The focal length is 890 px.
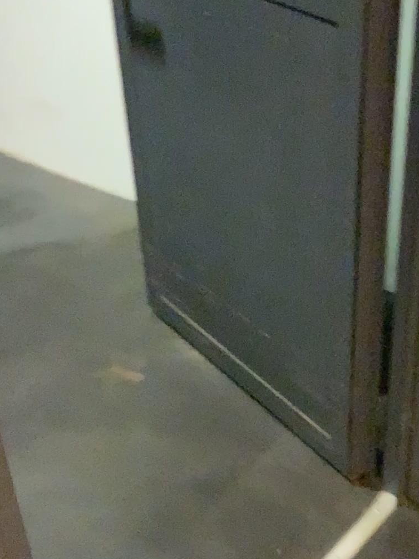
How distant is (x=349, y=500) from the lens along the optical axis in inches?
72.1

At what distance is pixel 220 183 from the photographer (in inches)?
75.6

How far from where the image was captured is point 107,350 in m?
2.35

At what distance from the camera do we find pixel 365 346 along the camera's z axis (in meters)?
1.68

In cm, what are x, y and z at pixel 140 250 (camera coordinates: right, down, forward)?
(-18, -8, 241)

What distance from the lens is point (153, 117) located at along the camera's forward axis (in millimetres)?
2077

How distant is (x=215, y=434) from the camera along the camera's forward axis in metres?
2.05

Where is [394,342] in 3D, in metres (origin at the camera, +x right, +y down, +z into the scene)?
(0.35, 0.12, 1.67)

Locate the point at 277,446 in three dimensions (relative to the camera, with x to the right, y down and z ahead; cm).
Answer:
(15, 38, 200)

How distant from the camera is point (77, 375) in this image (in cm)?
227

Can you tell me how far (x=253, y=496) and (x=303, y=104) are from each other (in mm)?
827

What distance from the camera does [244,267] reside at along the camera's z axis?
196cm

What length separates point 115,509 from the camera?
1870 millimetres
